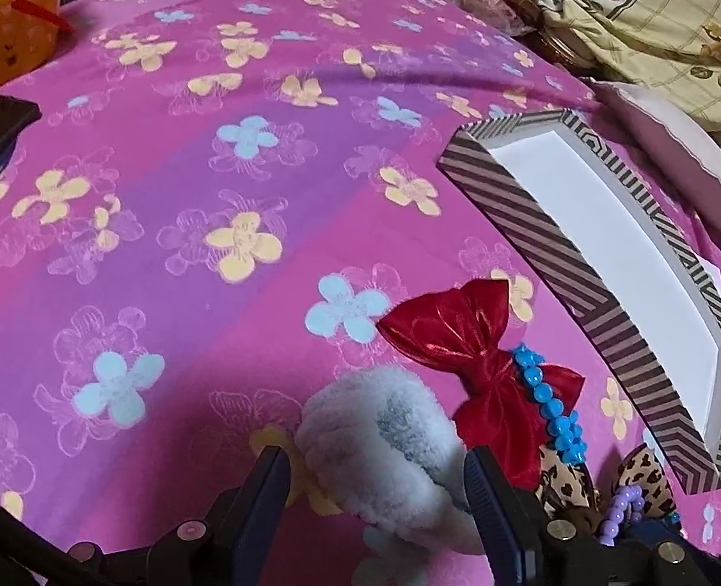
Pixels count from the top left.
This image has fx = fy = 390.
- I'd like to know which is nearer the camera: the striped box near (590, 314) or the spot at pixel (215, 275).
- The spot at pixel (215, 275)
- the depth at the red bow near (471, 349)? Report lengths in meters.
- 0.179 meters
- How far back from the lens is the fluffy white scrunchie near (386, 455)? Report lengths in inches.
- 4.5 inches
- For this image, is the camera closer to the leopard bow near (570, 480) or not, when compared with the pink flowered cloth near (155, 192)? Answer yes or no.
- Yes
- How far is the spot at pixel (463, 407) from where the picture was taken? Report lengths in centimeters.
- 17.4 centimeters
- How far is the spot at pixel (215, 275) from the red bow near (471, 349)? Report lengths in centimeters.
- 12.5 centimeters
